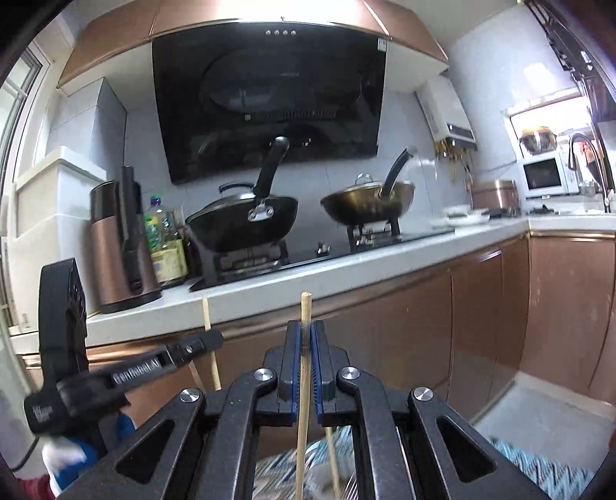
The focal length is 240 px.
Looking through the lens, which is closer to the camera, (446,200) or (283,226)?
(283,226)

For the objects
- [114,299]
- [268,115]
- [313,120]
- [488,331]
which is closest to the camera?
[114,299]

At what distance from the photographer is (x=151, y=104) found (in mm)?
719

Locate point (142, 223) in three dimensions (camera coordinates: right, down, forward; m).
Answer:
(-0.307, -0.084, 0.369)

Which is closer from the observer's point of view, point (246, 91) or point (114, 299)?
point (114, 299)

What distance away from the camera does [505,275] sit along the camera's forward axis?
1.864 ft

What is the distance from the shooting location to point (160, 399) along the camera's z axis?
32.6 cm

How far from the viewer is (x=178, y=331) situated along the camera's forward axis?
0.33 m

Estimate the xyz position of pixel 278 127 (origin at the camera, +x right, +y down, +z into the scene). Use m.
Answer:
(-0.097, -0.522, 0.768)

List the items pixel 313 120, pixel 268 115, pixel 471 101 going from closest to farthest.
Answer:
pixel 268 115 → pixel 313 120 → pixel 471 101

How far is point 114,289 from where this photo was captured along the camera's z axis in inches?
13.45

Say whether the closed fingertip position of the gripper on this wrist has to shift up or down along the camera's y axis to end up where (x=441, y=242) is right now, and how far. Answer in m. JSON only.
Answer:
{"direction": "up", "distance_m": 0.092}

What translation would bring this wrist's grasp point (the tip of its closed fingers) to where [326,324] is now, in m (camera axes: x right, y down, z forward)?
(0.037, 0.063, 0.272)

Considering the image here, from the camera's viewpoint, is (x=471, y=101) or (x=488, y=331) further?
(x=471, y=101)

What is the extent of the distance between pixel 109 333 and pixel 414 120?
1.62 metres

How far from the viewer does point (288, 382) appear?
0.08 metres

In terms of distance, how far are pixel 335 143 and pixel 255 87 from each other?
0.44 metres

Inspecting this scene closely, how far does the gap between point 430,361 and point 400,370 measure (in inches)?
3.73

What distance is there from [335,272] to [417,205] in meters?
0.98

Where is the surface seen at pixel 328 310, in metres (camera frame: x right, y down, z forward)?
(0.041, 0.073, 0.399)

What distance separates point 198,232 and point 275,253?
230 millimetres

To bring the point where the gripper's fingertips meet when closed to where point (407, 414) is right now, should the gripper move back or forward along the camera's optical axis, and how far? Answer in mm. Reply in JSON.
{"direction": "back", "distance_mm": 66}

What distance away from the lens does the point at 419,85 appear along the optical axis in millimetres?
980

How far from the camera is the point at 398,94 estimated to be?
3.519 ft

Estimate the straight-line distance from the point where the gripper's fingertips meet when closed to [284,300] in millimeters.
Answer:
244

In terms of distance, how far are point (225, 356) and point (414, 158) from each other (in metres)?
1.30

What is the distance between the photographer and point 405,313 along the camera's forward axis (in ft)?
1.46
